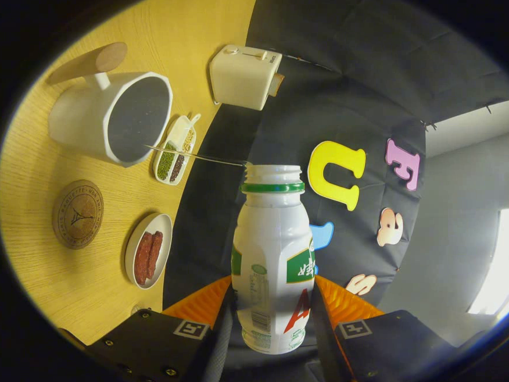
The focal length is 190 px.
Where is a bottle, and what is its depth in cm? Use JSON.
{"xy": [272, 259], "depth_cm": 9.6}
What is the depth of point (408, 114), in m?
1.003
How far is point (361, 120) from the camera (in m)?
0.881
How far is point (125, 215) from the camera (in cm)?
22.6
